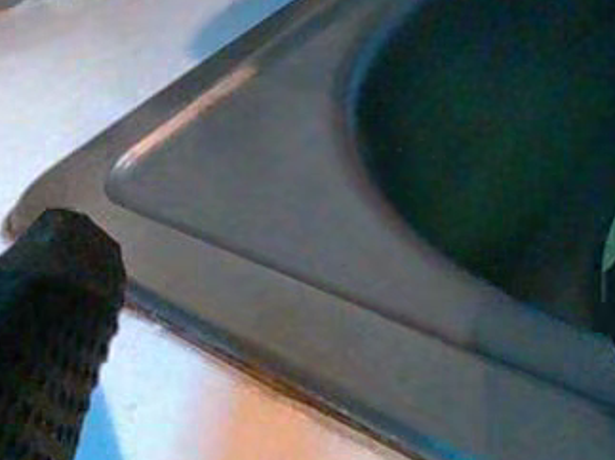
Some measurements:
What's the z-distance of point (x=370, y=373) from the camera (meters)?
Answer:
0.123 m
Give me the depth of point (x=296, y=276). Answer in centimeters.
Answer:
14.7 cm
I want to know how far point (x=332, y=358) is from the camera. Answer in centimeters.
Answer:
12.8 cm
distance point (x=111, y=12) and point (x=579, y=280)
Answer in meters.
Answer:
0.222 m
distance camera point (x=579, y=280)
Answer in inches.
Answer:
12.9 in
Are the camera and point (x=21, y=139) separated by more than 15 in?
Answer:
no
